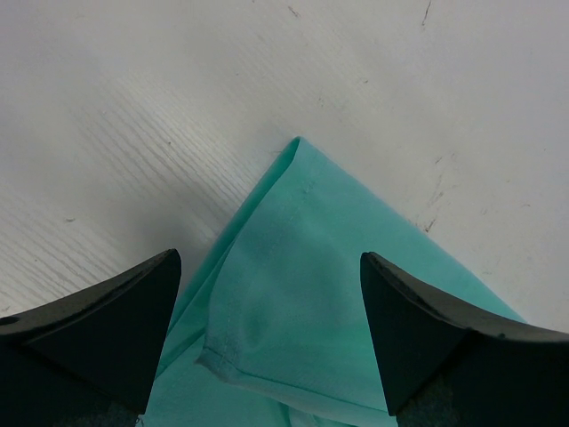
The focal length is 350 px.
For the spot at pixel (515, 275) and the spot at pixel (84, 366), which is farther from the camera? The spot at pixel (515, 275)
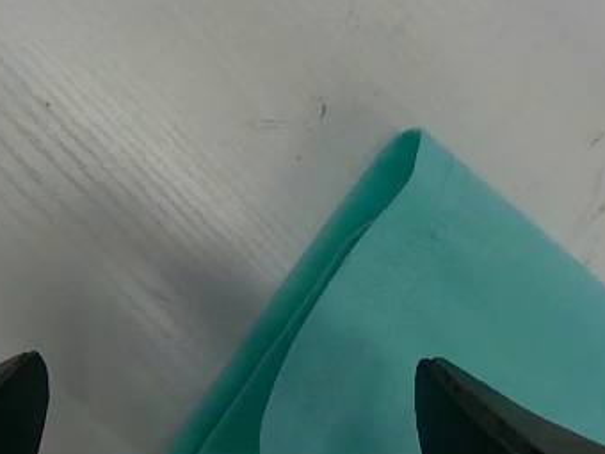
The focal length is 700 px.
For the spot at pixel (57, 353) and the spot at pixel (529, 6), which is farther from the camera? The spot at pixel (529, 6)
